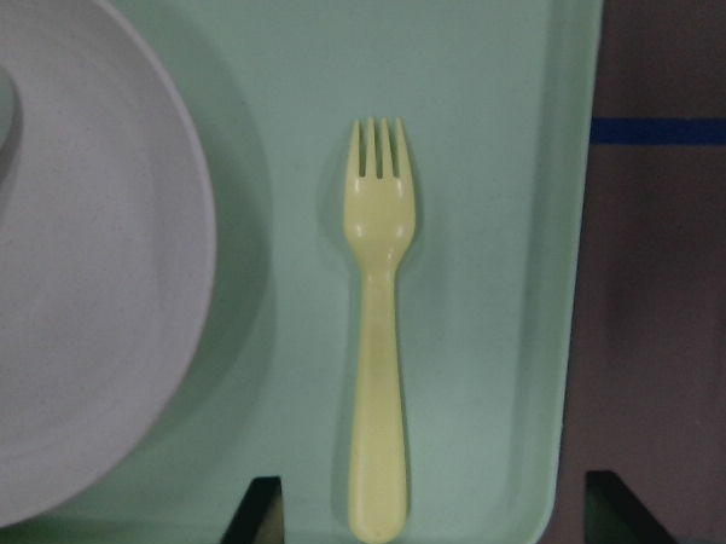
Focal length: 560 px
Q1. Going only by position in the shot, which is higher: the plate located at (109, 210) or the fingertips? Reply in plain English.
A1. In the shot, the plate located at (109, 210) appears higher than the fingertips.

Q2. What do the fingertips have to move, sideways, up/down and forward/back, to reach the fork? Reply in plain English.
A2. I'd say 0.016 metres left, 0.082 metres up and 0.047 metres forward.

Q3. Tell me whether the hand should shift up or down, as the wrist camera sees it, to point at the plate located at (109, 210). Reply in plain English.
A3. Up.

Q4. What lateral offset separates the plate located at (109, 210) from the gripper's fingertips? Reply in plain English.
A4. 0.113 metres left, more or less.

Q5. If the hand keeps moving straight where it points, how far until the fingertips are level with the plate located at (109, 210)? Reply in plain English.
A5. About 0.049 metres.

